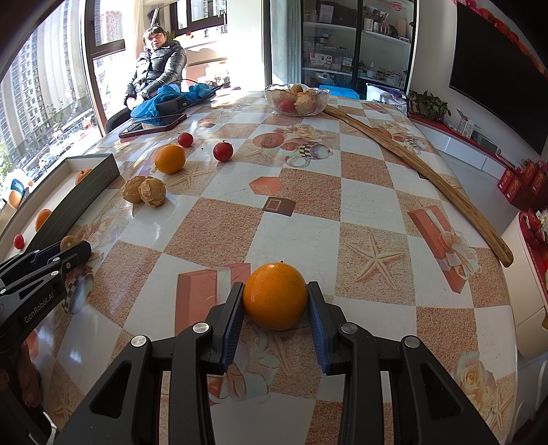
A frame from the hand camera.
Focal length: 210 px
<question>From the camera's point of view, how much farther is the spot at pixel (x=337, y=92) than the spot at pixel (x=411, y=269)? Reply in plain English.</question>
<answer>That's about 967 mm.</answer>
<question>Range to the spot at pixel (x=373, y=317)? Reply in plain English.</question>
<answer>I'd estimate 114 mm.</answer>
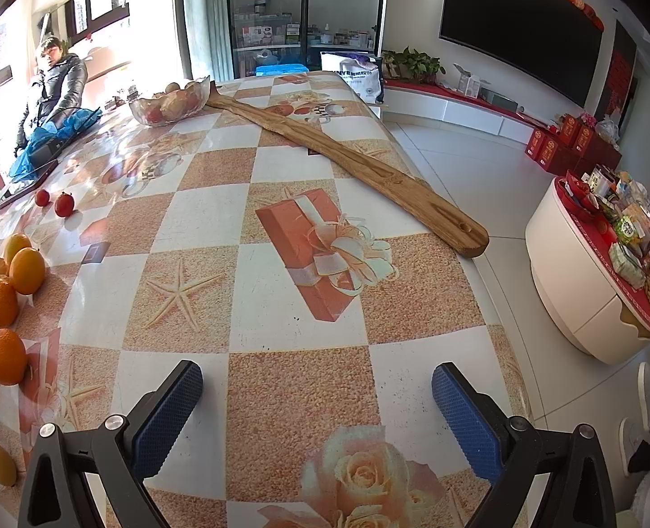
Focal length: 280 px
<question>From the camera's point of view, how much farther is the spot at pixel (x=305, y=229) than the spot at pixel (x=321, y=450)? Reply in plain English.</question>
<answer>That's about 77 mm.</answer>
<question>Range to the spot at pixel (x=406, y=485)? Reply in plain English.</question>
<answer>I'd estimate 76 mm.</answer>
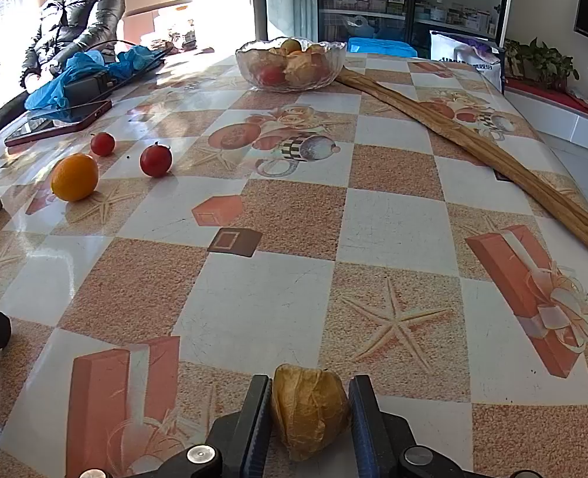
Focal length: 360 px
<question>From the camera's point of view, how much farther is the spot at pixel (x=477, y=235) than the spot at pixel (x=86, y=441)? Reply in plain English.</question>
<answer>That's about 80 mm.</answer>
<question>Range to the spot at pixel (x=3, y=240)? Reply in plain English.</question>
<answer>I'd estimate 203 mm.</answer>
